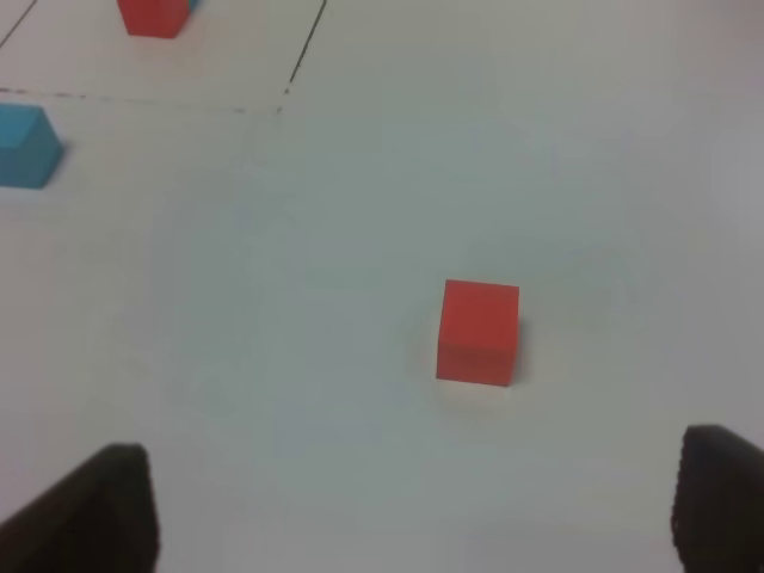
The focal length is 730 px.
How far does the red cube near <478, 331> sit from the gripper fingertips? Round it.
26 centimetres

